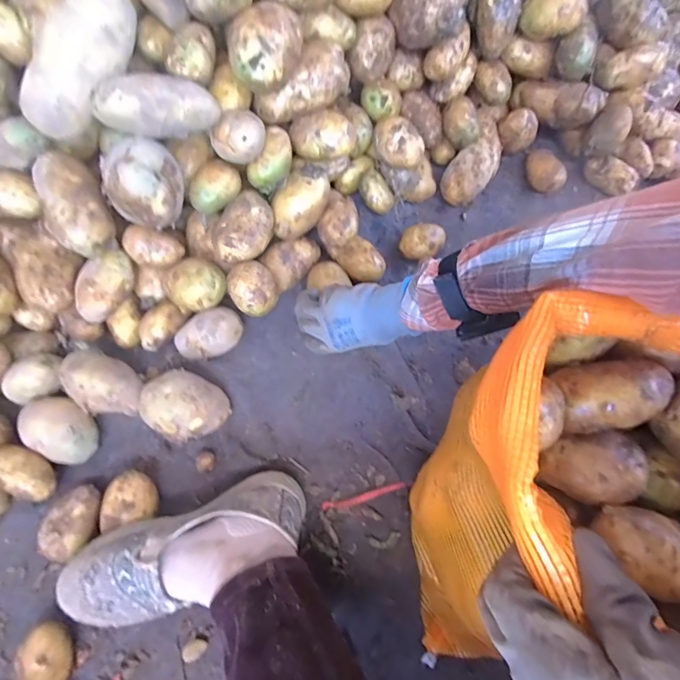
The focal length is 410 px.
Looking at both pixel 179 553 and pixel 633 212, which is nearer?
pixel 633 212

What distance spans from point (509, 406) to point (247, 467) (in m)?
0.343

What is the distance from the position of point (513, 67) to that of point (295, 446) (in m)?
0.658

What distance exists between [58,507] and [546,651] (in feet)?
1.537

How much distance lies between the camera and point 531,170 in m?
0.658

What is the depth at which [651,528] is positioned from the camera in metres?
0.272

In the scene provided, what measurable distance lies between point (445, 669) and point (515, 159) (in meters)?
0.713

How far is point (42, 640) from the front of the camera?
39.1cm

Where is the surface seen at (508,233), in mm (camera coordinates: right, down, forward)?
(138, -88, 333)

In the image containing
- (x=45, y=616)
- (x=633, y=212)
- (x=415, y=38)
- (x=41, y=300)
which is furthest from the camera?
(x=415, y=38)

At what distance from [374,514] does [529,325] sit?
30.9 centimetres

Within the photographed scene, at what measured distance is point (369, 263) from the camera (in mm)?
550

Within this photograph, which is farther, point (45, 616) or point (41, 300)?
point (41, 300)

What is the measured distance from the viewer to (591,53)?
1.899 ft

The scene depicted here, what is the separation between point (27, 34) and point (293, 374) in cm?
48.1

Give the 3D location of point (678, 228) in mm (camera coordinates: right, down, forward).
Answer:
(183, -60, 219)

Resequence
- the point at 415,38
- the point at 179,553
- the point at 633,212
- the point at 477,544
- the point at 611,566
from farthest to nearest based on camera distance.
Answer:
1. the point at 415,38
2. the point at 179,553
3. the point at 477,544
4. the point at 633,212
5. the point at 611,566

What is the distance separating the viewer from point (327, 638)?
1.047ft

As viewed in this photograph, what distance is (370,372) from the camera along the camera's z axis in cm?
53.4

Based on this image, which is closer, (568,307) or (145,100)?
(568,307)

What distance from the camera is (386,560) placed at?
446 millimetres

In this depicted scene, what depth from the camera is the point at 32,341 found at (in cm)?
51.4

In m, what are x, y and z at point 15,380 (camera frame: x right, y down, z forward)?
(-0.366, 0.046, 0.458)
